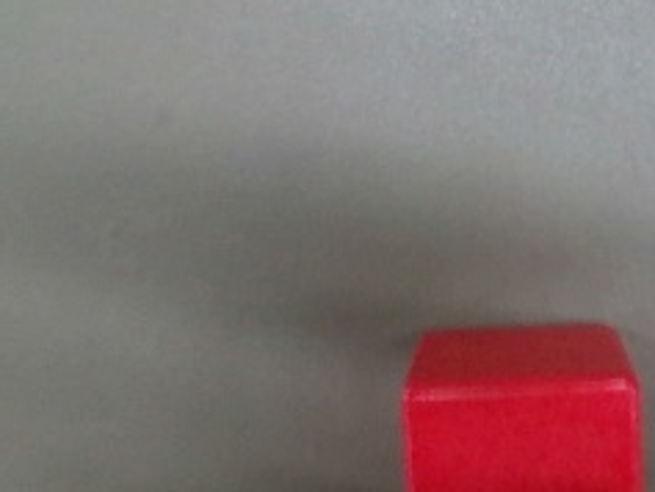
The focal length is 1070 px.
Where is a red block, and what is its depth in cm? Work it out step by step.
Pixel: (529, 462)
Endpoints: (405, 468), (643, 459)
Size in pixels = √((643 - 405)² + (468 - 459)²) = 238 px
Physical size ≈ 4.9 cm
Depth = focal length × physical size / size in pixels = 1070 × 4.9 / 238 = 22.0 cm
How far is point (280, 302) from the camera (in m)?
0.265
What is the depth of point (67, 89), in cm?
25.8
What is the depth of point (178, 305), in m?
0.265
